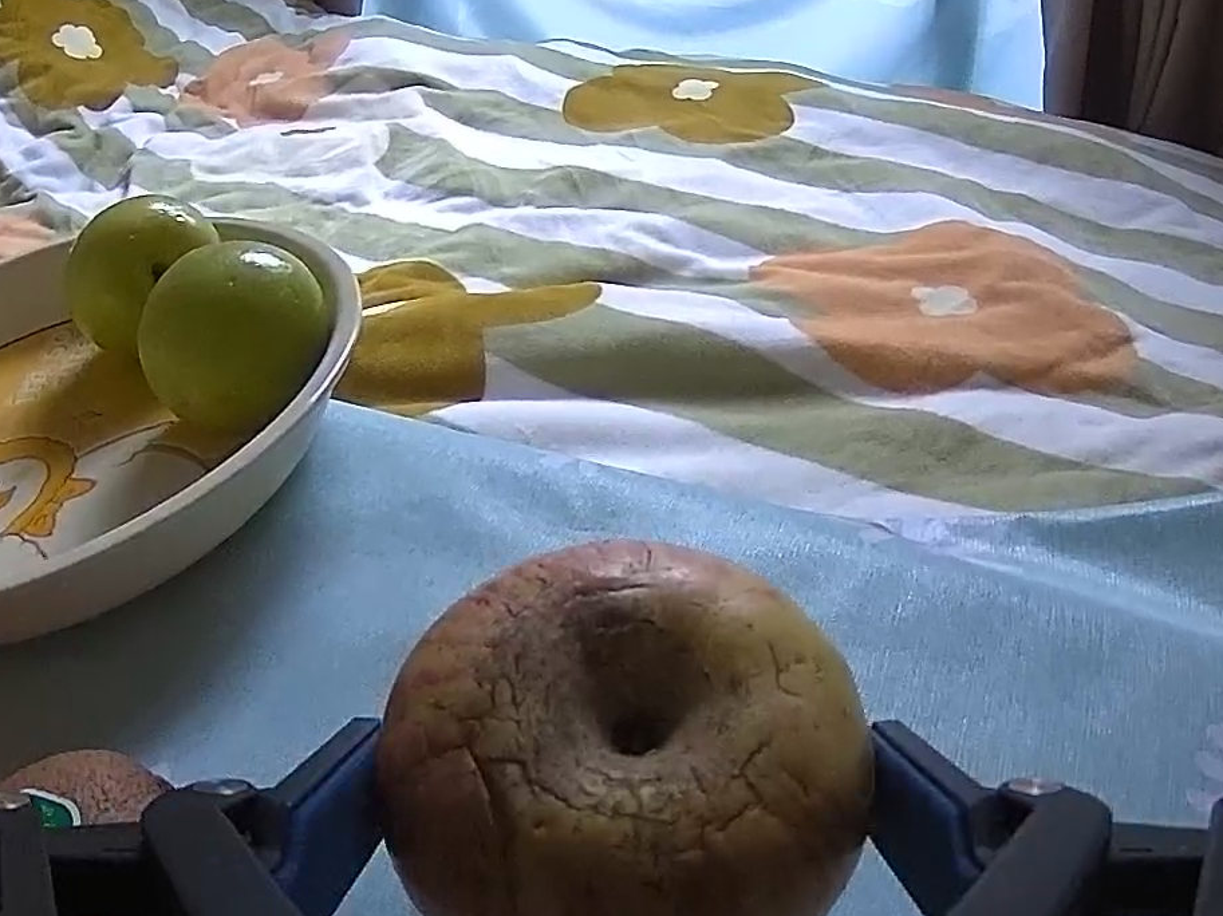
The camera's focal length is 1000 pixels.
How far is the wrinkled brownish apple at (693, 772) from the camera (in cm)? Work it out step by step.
Real size ~ 6.0 cm
Edge pixels: (378, 772), (871, 772)
Size in the image = 871 - 378 = 493 px
Depth = focal length * real size / size in the image = 1000 * 6.0 / 493 = 12.2 cm
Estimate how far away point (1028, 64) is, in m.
1.281
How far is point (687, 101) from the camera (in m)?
0.993
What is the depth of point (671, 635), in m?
0.121
